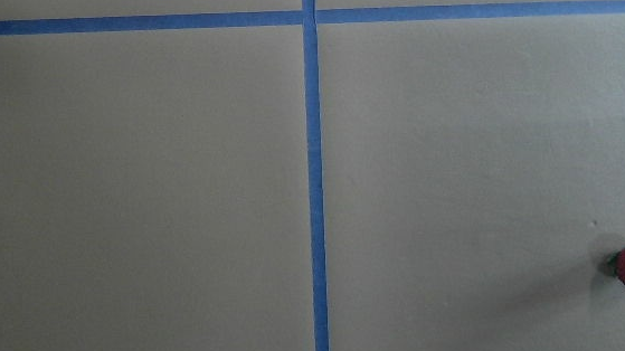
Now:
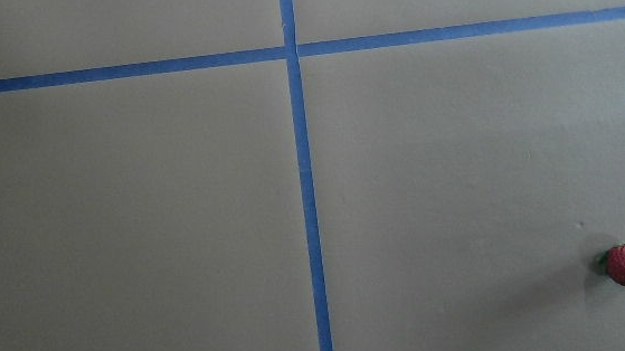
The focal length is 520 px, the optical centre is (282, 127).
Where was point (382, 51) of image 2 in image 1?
[408, 25]
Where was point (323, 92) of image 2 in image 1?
[340, 64]
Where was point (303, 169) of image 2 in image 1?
[312, 147]
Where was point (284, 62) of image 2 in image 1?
[300, 27]
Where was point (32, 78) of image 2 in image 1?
[13, 23]
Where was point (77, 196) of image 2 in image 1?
[59, 160]
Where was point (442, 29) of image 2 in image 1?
[473, 6]
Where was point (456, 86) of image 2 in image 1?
[482, 69]
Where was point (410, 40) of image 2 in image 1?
[438, 16]
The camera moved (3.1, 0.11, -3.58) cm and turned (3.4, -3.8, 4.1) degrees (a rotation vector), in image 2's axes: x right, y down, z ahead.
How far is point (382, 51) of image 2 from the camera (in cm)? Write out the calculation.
Match in image 1: (408, 25)
Lens distortion: small
Corrected for the turn = (408, 25) rotated by (-3.4, 3.8, -4.1) degrees = (437, 45)
Shift in x = 437 − 382 = 55 px
Pixels from centre = 437 − 282 = 155 px
Depth = (focal length × move right − pixels from centre × move ahead) ÷ shift = (520 × 3.1 − 155 × (-3.58)) ÷ 55 = (1612 − (-554.9)) ÷ 55 = 2166.9 ÷ 55 = 39.4 cm
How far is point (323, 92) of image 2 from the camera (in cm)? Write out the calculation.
Match in image 1: (340, 64)
Lens distortion: small
Corrected for the turn = (340, 64) rotated by (-3.4, 3.8, -4.1) degrees = (371, 89)
Shift in x = 371 − 323 = 48 px
Pixels from centre = 371 − 282 = 89 px
Depth = (focal length × move right − pixels from centre × move ahead) ÷ shift = (520 × 3.1 − 89 × (-3.58)) ÷ 48 = (1612 − (-318.62)) ÷ 48 = 1930.62 ÷ 48 = 40.2 cm
